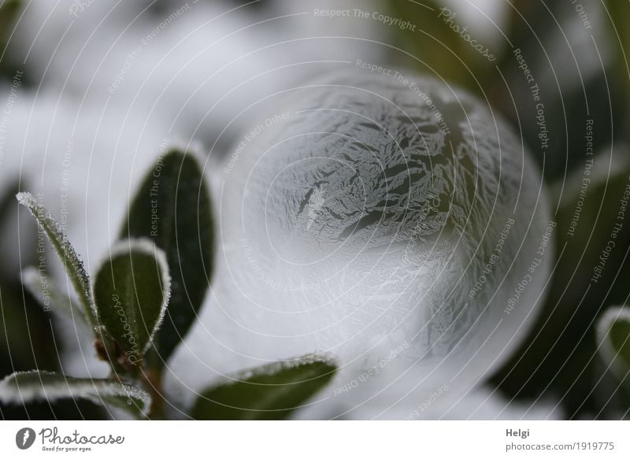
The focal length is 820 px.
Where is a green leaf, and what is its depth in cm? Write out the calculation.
Position in the image: (177, 237)
Opposite edges: (166, 360), (172, 150)
Size in the image = sqrt((172 - 166)^2 + (360 - 150)^2) = 210 px
Physical size ≈ 2.4 cm
Distance = focal length * physical size / size in the image = 820 * 2.4 / 210 = 9.4 cm
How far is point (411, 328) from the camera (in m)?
0.102
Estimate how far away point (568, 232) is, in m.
0.102
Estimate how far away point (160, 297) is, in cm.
8.7
